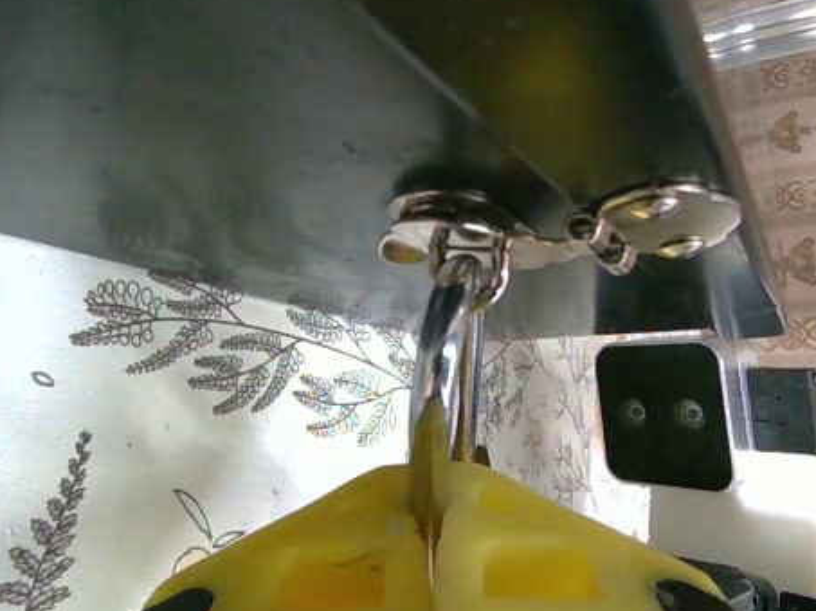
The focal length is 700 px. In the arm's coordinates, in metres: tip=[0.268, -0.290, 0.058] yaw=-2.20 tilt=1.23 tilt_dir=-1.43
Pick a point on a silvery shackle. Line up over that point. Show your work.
Silvery shackle: pixel (451, 334)
Spot straight below the gripper: (196, 496)
Gap right in the picture ≈ -0.014 m, after correcting for the viewing angle (in raw pixels, the point is right of the landing spot)
Gap up in the picture ≈ 0.021 m
Picture right, in the arm's axes = (cos(yaw), sin(yaw)) = (cos(-2.20), sin(-2.20)) = (-0.589, -0.808)
Picture up, in the arm's axes = (-sin(yaw), cos(yaw)) = (0.808, -0.589)
Move = gap right * picture right + gap up * picture up = -0.014 * (-0.589, -0.808) + 0.021 * (0.808, -0.589) = (0.025, -0.001) m
Goal = tip + move = (0.268, -0.290) + (0.025, -0.001) = (0.293, -0.291) m
Distance to move = sqrt(0.025^2 + (-0.001)^2) = 0.025 m
Lined up before moving (within 0.02 m)? 0.025 >= 0.02, so no
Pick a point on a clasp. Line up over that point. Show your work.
Clasp: pixel (541, 253)
Spot straight below the gripper: (196, 496)
Gap right in the picture ≈ -0.001 m
Gap up in the picture ≈ 0.032 m
Picture right, in the arm's axes = (cos(yaw), sin(yaw)) = (cos(-2.20), sin(-2.20)) = (-0.589, -0.808)
Picture up, in the arm's axes = (-sin(yaw), cos(yaw)) = (0.808, -0.589)
Move = gap right * picture right + gap up * picture up = -0.001 * (-0.589, -0.808) + 0.032 * (0.808, -0.589) = (0.026, -0.018) m
Goal = tip + move = (0.268, -0.290) + (0.026, -0.018) = (0.294, -0.308) m
Distance to move = sqrt(0.026^2 + (-0.018)^2) = 0.032 m
Lined up before moving (within 0.02 m)? 0.032 >= 0.02, so no
